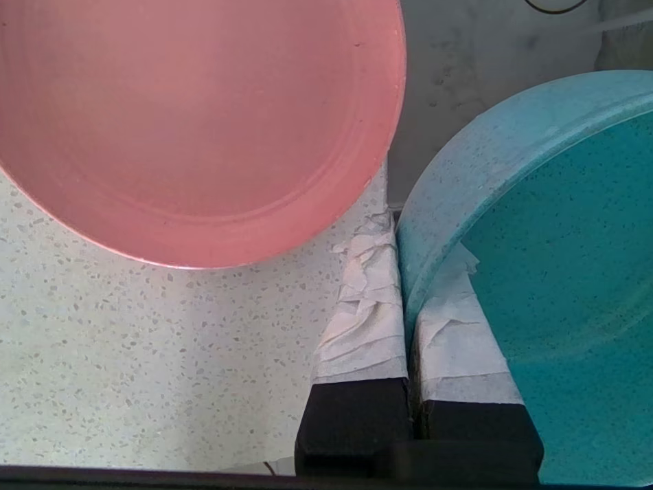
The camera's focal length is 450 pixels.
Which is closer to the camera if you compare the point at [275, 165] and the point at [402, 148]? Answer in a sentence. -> From the camera's viewpoint, the closer of the point at [275, 165] and the point at [402, 148] is the point at [275, 165].
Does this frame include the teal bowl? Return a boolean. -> True
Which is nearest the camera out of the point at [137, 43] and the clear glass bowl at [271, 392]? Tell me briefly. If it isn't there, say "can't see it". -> can't see it
